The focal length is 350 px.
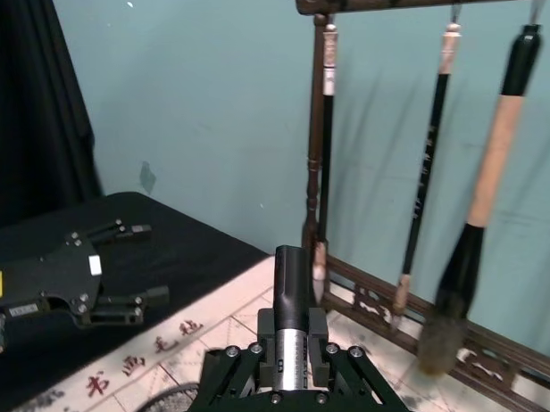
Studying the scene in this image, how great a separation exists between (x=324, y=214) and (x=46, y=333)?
355 millimetres

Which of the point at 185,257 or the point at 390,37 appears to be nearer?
the point at 390,37

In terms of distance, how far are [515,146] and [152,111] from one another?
583 millimetres

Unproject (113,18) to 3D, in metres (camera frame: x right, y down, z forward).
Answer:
(-0.297, -0.348, 0.645)

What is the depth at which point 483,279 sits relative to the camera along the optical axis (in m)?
0.366

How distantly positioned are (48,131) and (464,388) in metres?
0.921

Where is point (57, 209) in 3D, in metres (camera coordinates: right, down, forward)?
(-0.564, 0.008, 0.905)

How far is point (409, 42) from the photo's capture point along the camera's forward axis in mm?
339

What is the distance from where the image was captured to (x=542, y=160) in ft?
0.986

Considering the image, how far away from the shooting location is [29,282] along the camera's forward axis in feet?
0.923

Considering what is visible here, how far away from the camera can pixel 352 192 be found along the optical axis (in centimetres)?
43.8

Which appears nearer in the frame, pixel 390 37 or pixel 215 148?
pixel 390 37

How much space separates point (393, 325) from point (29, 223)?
68.5 cm

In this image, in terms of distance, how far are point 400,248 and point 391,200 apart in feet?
0.199

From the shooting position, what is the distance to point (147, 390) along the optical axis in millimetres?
340

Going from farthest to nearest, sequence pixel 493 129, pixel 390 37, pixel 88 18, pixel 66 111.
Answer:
1. pixel 66 111
2. pixel 88 18
3. pixel 390 37
4. pixel 493 129

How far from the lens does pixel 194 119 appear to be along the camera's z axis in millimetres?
593

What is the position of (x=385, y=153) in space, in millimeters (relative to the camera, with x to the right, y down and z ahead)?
(123, -58, 392)

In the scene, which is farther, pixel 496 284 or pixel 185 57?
pixel 185 57

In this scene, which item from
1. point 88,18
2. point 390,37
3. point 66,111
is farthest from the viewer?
point 66,111

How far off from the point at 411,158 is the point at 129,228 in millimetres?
301

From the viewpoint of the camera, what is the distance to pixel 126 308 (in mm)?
289

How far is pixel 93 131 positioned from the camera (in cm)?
85.3
